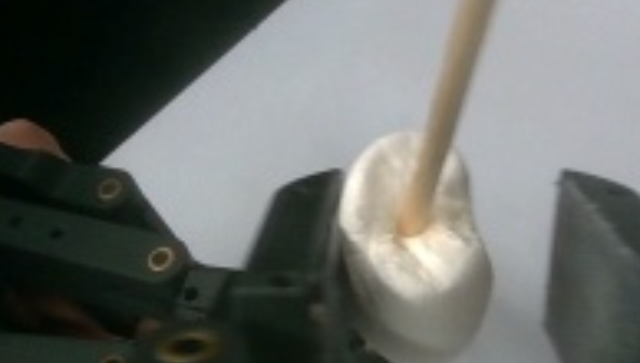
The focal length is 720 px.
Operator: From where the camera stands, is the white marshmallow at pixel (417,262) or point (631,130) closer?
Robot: The white marshmallow at pixel (417,262)
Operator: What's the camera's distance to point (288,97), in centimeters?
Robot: 38.1 centimeters
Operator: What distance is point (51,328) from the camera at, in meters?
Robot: 0.162 meters
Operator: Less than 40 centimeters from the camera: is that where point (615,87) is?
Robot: Yes
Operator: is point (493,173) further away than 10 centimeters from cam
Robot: Yes
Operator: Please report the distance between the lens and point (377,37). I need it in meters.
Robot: 0.370 meters
